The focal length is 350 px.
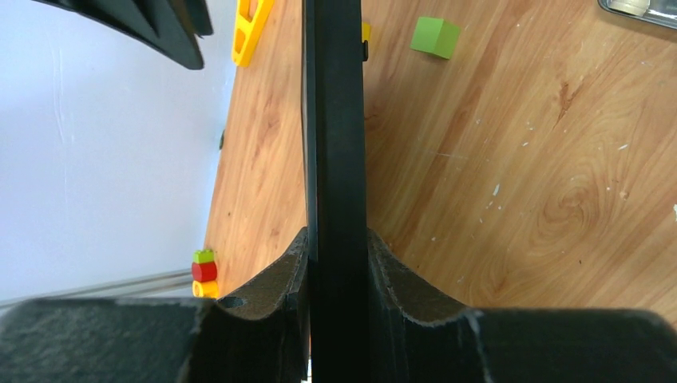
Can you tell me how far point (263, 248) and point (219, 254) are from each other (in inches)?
7.48

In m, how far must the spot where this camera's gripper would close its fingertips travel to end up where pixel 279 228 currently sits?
0.37

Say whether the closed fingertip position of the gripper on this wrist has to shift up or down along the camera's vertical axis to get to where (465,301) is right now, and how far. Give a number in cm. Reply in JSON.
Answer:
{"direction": "down", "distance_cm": 6.9}

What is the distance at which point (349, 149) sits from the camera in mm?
105

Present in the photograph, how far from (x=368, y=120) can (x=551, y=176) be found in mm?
183

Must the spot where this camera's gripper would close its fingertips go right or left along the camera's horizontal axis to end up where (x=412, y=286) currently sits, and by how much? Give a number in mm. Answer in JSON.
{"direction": "right", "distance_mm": 18}

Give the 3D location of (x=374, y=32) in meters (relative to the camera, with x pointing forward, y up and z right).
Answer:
(0.342, 0.161, 0.030)

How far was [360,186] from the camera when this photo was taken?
10.6cm

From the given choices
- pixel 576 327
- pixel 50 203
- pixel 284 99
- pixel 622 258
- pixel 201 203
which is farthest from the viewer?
pixel 201 203

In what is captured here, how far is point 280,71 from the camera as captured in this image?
0.48 meters

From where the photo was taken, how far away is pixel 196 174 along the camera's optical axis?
0.67m

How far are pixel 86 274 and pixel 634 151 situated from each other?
0.82 metres

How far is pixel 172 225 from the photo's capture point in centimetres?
70.3

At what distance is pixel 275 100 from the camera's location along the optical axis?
49.4 cm

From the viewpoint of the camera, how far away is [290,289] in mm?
84

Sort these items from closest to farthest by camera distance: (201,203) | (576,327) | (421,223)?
(576,327) < (421,223) < (201,203)

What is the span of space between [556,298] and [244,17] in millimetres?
542

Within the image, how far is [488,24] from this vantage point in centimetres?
25.4

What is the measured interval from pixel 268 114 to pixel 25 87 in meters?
0.32

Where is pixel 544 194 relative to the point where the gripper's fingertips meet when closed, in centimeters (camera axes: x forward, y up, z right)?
(8.1, 1.8, 13.5)

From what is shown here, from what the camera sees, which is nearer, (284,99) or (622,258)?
(622,258)

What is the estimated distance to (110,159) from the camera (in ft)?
1.87

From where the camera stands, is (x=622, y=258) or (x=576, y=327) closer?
(x=576, y=327)

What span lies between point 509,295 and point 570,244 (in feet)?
0.19

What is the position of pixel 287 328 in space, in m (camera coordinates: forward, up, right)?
(0.065, -0.025, -0.011)

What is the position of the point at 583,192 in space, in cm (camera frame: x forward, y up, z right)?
(21.3, 0.1, 14.9)

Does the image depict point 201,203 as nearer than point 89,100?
No
